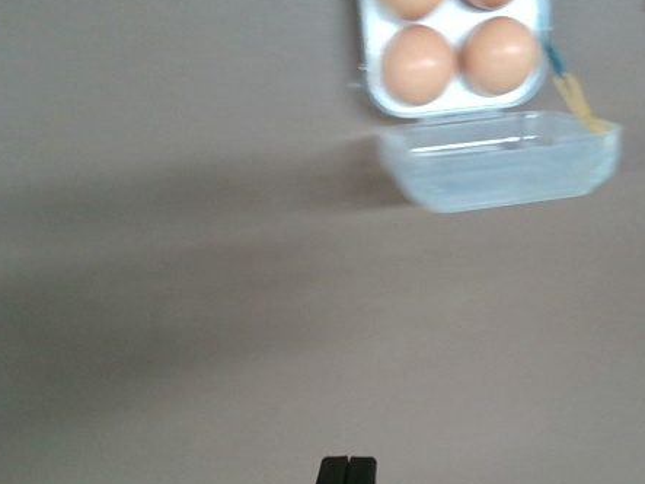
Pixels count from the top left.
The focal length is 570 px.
[INFO] the orange-brown egg near x=420, y=61 est. width (inches): 1.6
